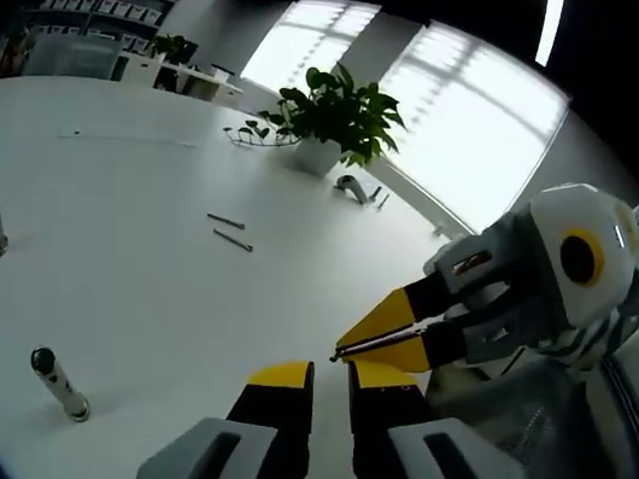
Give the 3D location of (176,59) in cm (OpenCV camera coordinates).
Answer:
(-185.2, -233.4, 229.3)

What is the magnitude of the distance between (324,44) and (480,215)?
9.391 ft

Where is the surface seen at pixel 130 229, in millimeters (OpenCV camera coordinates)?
(-185, -11, 200)

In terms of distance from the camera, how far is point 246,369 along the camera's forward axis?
0.545 ft

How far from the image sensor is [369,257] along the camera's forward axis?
1.583 feet

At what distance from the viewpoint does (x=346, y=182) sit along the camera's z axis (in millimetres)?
836

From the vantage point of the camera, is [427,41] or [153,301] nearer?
[153,301]

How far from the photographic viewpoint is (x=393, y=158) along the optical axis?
2.325m

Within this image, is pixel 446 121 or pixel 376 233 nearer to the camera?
pixel 376 233

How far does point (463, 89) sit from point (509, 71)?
2.000ft

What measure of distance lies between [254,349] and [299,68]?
3649mm

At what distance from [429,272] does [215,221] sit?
0.256 metres

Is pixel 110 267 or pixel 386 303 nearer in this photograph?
pixel 386 303

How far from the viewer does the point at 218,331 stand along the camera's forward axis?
18.1 cm

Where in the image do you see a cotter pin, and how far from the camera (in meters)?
(352, 349), 0.130 meters

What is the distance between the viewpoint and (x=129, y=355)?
0.389 ft

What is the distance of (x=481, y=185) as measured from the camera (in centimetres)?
192.5

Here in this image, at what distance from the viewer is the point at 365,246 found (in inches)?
20.52
